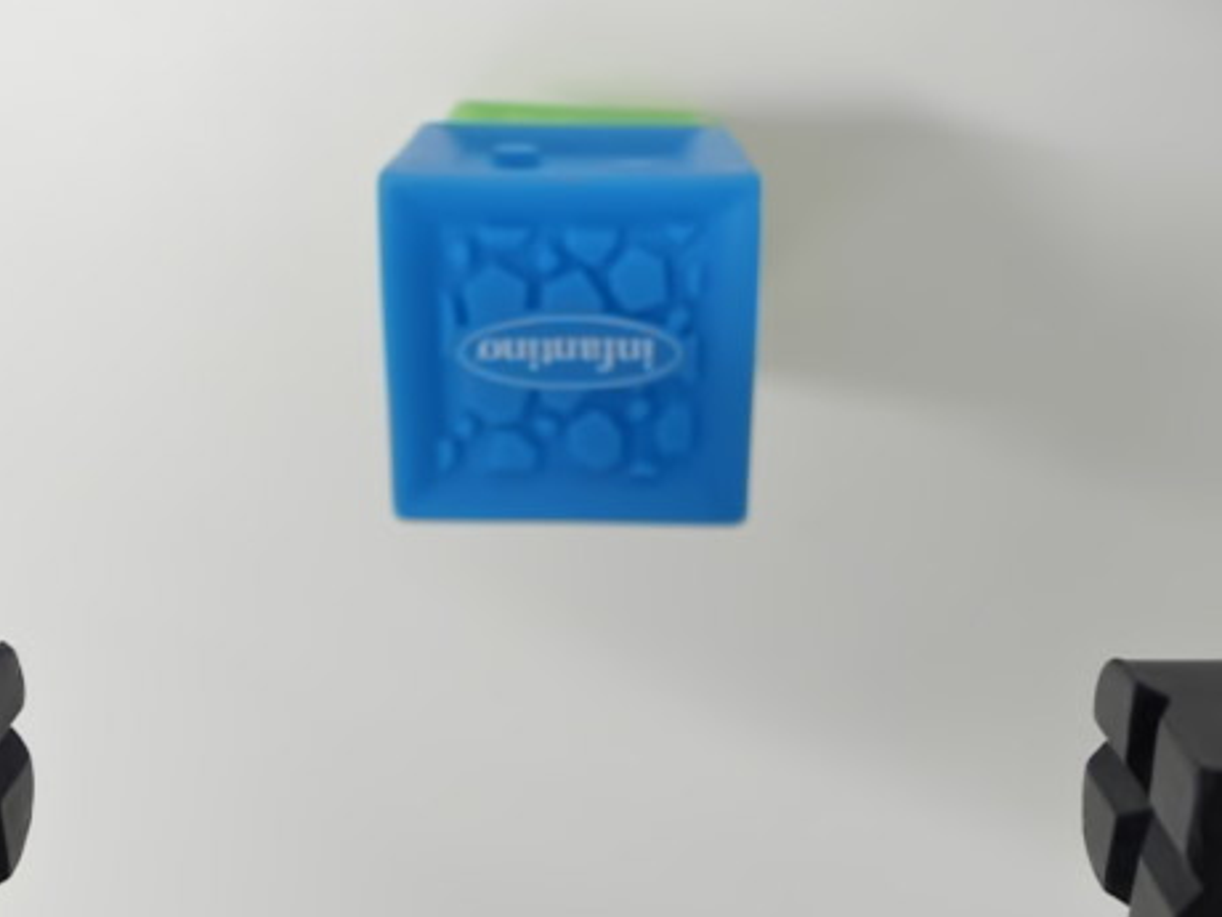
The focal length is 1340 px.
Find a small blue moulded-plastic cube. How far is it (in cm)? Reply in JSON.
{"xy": [569, 248], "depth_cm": 18.9}
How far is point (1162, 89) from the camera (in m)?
0.283
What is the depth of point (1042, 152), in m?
0.287
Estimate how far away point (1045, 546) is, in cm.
31.2
